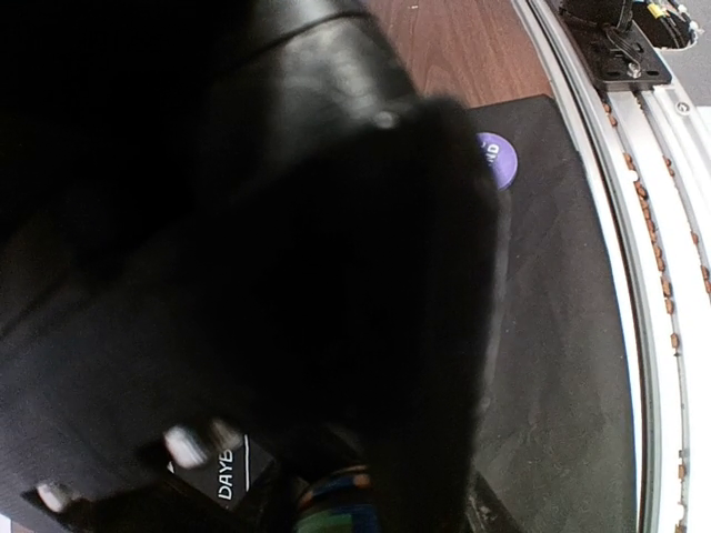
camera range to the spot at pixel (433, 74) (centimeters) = 28.8
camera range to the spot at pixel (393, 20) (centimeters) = 34.9
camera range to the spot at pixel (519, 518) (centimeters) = 14.8
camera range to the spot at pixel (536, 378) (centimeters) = 17.2
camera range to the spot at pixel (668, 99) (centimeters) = 19.5
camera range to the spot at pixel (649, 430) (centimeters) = 14.1
